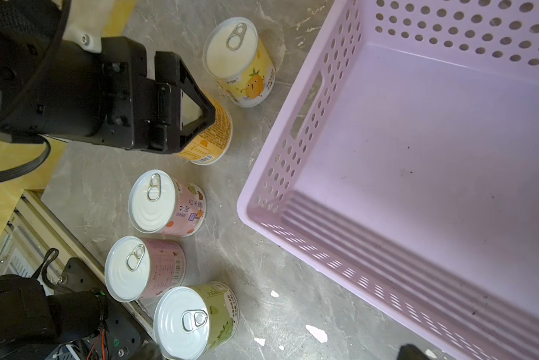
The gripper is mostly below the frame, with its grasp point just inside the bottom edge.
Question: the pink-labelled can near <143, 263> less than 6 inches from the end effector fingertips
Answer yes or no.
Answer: No

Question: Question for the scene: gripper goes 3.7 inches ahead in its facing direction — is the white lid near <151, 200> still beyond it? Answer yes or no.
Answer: Yes

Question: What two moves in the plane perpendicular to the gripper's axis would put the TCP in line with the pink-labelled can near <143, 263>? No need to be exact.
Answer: Left by 16 centimeters; down by 10 centimeters

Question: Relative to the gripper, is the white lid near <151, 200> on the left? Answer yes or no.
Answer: Yes

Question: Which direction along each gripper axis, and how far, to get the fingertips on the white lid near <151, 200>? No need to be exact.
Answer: Left by 15 centimeters; down by 4 centimeters; forward by 22 centimeters

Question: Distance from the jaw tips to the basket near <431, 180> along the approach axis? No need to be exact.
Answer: 19 centimeters

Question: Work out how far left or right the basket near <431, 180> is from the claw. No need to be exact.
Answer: Right by 16 centimeters

